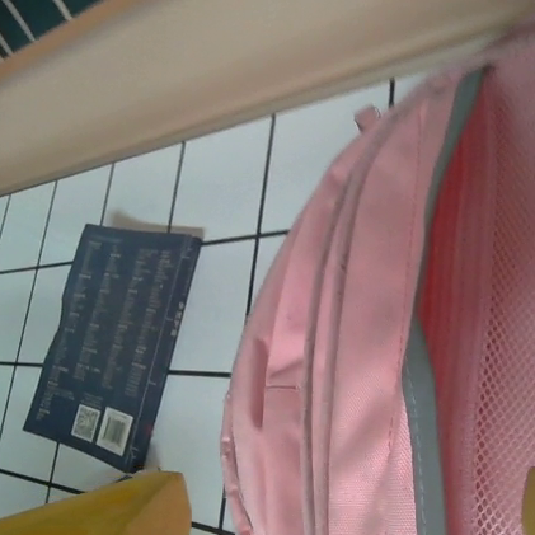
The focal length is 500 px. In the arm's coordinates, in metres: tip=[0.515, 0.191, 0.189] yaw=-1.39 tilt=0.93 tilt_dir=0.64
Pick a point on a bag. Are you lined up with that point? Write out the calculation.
Bag: pixel (506, 289)
Spot straight below the gripper: (443, 491)
Error right in the image ~ 0.020 m
Error up in the image ~ 0.054 m
Image right, in the arm's axes = (cos(yaw), sin(yaw)) = (cos(-1.39), sin(-1.39)) = (0.180, -0.984)
Image up, in the arm's axes = (-sin(yaw), cos(yaw)) = (0.984, 0.180)
Move = error right * image right + error up * image up = 0.020 * (0.180, -0.984) + 0.054 * (0.984, 0.180) = (0.057, -0.010) m
New position = tip + move = (0.515, 0.191) + (0.057, -0.010) = (0.572, 0.181) m
Distance to move = sqrt(0.057**2 + (-0.010)**2) = 0.058 m
Lined up (within 0.02 m)? 0.058 >= 0.02, so no
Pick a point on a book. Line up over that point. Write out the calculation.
Book: pixel (99, 388)
Spot straight below the gripper: (443, 491)
Error right in the image ~ -0.322 m
Error up in the image ~ 0.077 m
Image right, in the arm's axes = (cos(yaw), sin(yaw)) = (cos(-1.39), sin(-1.39)) = (0.180, -0.984)
Image up, in the arm's axes = (-sin(yaw), cos(yaw)) = (0.984, 0.180)
Move = error right * image right + error up * image up = -0.322 * (0.180, -0.984) + 0.077 * (0.984, 0.180) = (0.018, 0.331) m
New position = tip + move = (0.515, 0.191) + (0.018, 0.331) = (0.533, 0.522) m
Distance to move = sqrt(0.018**2 + 0.331**2) = 0.331 m
Lined up before the move (within 0.02 m)? 0.331 >= 0.02, so no
